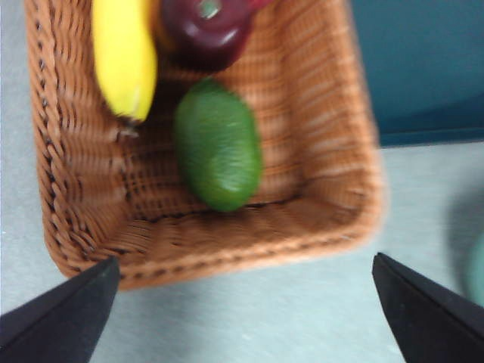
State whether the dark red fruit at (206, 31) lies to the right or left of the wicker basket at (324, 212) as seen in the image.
left
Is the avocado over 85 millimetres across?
no
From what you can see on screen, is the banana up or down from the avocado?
up
